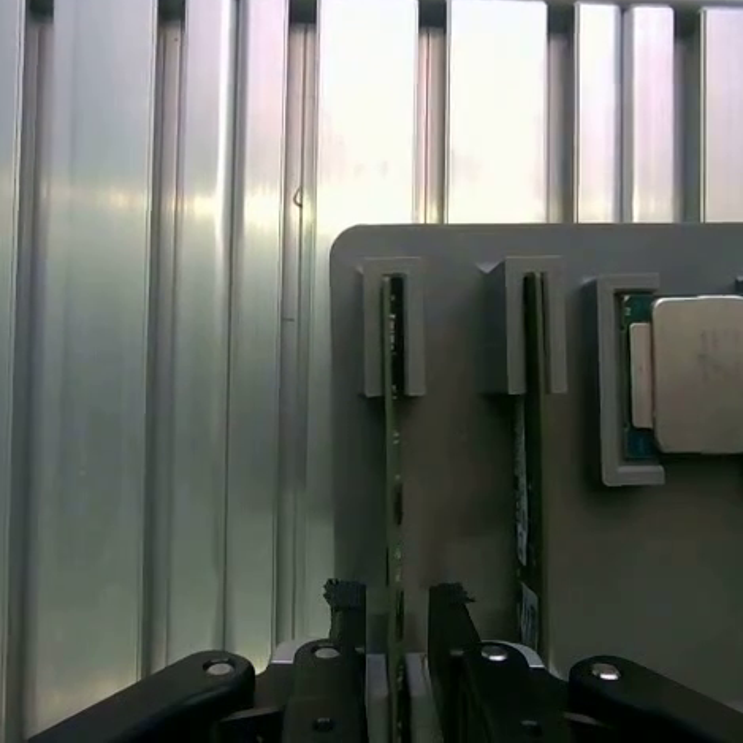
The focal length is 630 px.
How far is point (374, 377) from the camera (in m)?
0.161
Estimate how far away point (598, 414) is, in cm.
17.5
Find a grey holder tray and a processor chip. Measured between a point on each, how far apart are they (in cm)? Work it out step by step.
Grey holder tray: pixel (653, 618), depth ≈ 18.0 cm
Processor chip: pixel (716, 374), depth ≈ 16.8 cm
Difference in the image plane ≈ 7.2 cm
Depth difference = 18.0 − 16.8 = 1.2 cm
Total distance = √(difference in the image plane² + depth difference²) = √(7.2² + 1.2²) = 7.3 cm
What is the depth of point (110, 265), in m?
0.184
